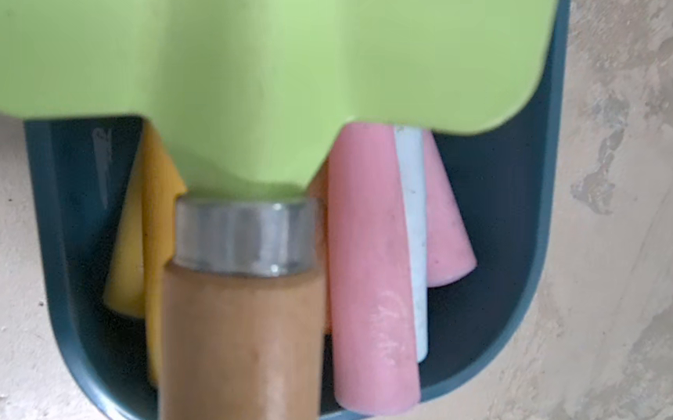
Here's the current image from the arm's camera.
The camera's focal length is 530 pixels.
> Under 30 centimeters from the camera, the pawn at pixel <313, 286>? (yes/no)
I can't spot any pawn.
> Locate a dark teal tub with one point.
<509, 245>
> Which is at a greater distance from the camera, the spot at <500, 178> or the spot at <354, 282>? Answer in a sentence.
I think the spot at <500, 178>.
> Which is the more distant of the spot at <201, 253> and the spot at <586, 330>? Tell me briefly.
the spot at <586, 330>
